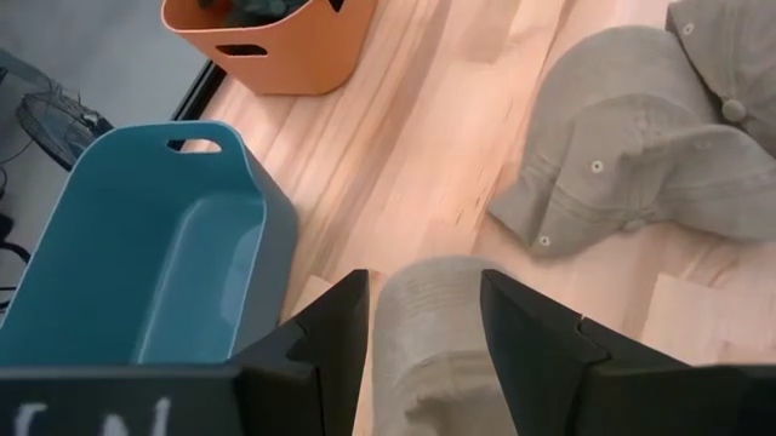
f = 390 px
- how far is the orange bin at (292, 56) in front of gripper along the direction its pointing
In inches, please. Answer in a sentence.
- The approach depth from the fingertips to the orange bin at (292, 56) is about 12.5 in.
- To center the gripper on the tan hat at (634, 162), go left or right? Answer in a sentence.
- To grasp the tan hat at (634, 162), the jaws have to slide right.
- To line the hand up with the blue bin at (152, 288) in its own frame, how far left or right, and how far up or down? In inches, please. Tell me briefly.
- You'd move 10.4 in to the left and 6.0 in down.
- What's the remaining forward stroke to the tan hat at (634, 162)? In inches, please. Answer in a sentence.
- Looking down the gripper's axis, the fingertips are behind the tan hat at (634, 162) by 6.5 in.
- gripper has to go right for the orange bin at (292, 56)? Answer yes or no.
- No
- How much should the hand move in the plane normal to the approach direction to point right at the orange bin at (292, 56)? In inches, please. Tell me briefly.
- Shift 4.2 in to the left and 3.1 in up.
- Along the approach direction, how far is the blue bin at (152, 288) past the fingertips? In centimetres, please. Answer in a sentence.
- Counting only the direction the gripper points, the blue bin at (152, 288) is ahead of the jaw tips by 26.5 cm.
